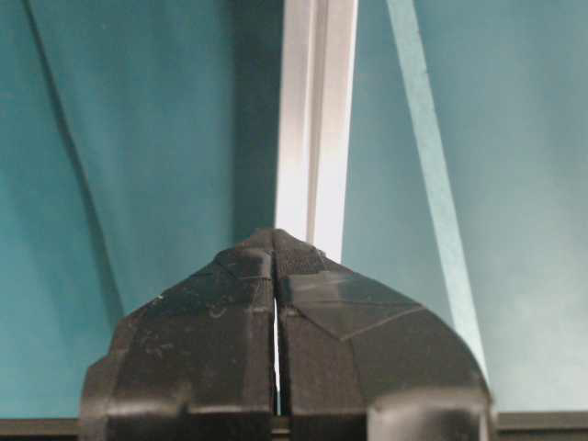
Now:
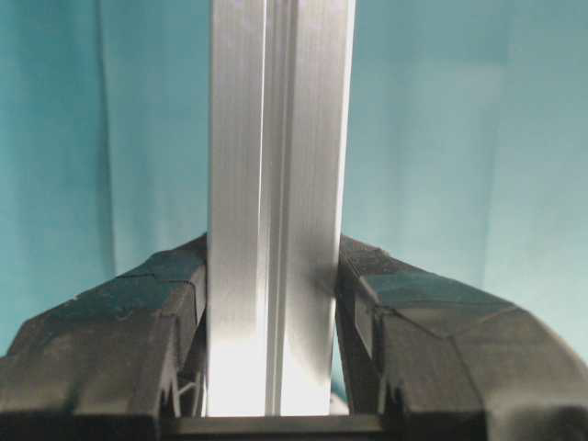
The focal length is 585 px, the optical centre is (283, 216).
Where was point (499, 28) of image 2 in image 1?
out of view
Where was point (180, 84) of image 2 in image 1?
[198, 133]
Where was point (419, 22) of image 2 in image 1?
out of view
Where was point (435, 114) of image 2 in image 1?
out of view
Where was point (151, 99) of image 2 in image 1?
[161, 169]
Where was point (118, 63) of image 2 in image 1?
[101, 129]
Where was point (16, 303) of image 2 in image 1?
out of view
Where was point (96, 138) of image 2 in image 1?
[98, 248]
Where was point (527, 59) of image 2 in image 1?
out of view
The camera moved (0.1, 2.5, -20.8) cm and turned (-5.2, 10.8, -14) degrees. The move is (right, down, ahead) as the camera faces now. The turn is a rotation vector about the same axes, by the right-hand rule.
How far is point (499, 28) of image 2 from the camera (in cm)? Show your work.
Match in image 1: out of view, so can't triangulate
Depth ≈ 49.7 cm
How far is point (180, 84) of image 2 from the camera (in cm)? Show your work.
Match in image 1: (198, 133)
Lens distortion: small
With the camera's turn undone = (198, 133) rotated by (5.2, -10.8, 14) degrees = (110, 40)
Parallax in x = 110 − 180 = -70 px
Pixels from centre = 110 − 283 = -173 px
Depth = (focal length × move right − pixels from centre × move ahead) ÷ parallax = (585 × 0.1 − (-173) × (-20.8)) ÷ (-70) = (58.5 − 3598.4) ÷ (-70) = -3539.9 ÷ (-70) = 50.6 cm
